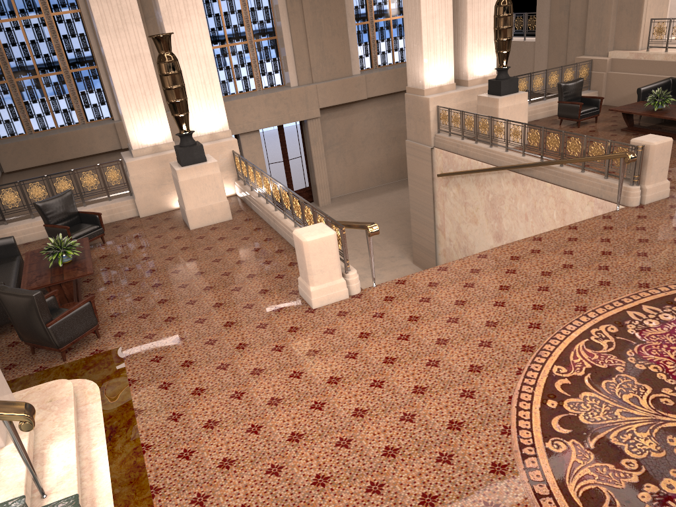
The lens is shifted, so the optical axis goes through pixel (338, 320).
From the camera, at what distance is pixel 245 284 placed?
724 centimetres

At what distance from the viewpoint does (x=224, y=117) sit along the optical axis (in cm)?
1035

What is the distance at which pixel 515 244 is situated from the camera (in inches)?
287

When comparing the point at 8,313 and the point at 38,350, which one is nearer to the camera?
the point at 8,313

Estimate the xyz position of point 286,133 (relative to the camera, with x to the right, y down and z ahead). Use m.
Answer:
(-1.57, -5.73, 17.87)

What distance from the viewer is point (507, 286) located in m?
6.37

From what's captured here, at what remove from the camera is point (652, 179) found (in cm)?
778

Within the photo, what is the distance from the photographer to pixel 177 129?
16094mm

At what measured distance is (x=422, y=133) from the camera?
12.1 meters

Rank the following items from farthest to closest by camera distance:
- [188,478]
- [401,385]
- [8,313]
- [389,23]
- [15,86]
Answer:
[389,23] > [15,86] > [8,313] > [401,385] > [188,478]

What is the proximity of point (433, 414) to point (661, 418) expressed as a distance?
5.48 feet

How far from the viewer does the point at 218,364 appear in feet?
18.7

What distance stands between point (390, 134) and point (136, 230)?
12.0m

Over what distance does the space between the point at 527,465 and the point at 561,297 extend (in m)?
2.51

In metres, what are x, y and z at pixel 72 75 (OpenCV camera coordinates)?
(-7.05, -6.49, 15.44)

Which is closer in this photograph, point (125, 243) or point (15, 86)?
point (125, 243)

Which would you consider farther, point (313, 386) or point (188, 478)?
point (313, 386)

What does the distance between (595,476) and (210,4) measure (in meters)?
16.4

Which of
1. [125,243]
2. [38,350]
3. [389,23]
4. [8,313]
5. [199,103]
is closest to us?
[8,313]

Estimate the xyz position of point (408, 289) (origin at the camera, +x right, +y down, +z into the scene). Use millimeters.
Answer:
(796, -349, 6588)

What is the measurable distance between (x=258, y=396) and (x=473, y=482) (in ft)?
6.76

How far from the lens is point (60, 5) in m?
14.7

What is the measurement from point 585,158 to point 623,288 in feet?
9.14
